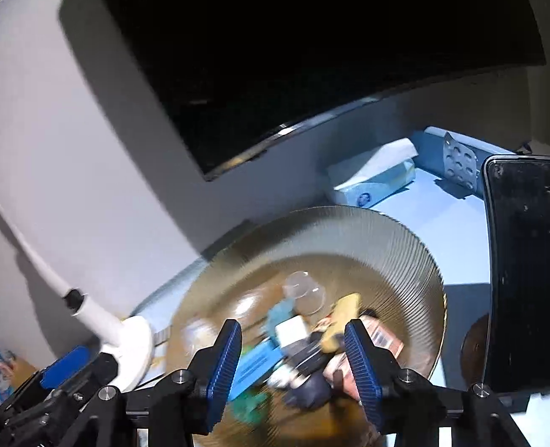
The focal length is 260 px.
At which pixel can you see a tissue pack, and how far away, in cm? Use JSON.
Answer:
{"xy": [372, 175], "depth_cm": 35.5}

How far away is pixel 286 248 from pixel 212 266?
9.4cm

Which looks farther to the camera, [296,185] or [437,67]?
[296,185]

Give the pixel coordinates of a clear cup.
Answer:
[305, 291]

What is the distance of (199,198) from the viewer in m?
0.39

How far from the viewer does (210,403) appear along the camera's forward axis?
6.3 cm

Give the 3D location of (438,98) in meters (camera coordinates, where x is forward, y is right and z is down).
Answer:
(0.428, 0.335, -0.279)

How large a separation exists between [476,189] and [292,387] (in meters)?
0.36

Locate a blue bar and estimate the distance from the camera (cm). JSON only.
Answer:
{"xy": [256, 365], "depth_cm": 21.1}

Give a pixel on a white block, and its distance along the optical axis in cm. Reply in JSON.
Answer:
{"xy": [290, 329], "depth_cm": 24.0}

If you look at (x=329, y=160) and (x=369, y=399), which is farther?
(x=329, y=160)

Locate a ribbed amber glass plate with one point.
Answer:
(372, 234)

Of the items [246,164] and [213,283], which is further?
[246,164]

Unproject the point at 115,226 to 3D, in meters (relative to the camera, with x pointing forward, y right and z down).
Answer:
(0.363, -0.255, -0.004)

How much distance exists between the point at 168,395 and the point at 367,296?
9.58 inches

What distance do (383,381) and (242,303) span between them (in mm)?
264

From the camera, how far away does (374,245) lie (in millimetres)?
267

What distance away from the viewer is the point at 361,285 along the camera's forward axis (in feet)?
0.91

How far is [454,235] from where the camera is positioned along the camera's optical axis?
27.1 centimetres

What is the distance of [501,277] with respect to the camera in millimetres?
112

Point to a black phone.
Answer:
(533, 272)

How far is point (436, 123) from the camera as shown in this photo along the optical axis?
0.45m

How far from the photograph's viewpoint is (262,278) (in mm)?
326
